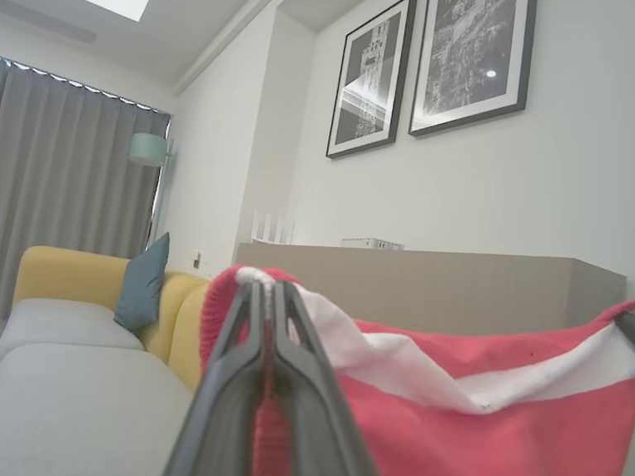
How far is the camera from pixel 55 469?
2.014ft

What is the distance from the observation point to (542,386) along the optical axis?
208 mm

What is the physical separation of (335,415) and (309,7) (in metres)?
2.43

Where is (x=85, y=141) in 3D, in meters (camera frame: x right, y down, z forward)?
(-2.017, -0.847, 3.353)

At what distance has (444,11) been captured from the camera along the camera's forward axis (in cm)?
156.8

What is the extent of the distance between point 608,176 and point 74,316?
214.1 cm

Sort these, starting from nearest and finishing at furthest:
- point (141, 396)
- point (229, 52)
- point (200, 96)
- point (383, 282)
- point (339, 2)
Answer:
point (141, 396) → point (383, 282) → point (339, 2) → point (229, 52) → point (200, 96)

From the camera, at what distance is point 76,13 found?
2.84m

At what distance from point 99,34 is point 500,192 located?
3252mm

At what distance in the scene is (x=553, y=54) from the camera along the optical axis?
1.22 m

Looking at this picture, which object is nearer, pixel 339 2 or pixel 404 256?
pixel 404 256

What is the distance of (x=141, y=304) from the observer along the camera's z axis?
1.81 meters

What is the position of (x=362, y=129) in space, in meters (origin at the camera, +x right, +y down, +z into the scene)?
(0.187, -0.464, 1.808)

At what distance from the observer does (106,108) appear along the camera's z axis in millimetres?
3475

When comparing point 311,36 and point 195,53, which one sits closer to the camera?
point 311,36

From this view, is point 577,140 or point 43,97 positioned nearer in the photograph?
point 577,140

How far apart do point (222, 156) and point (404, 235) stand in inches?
54.24

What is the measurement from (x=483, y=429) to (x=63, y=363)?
1350mm

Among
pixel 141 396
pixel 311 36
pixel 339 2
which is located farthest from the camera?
pixel 311 36

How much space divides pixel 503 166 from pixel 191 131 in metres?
2.49

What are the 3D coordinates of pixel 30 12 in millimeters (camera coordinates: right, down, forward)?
(-2170, -1733, 2860)

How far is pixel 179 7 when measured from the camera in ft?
8.81

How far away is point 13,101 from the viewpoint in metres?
3.04
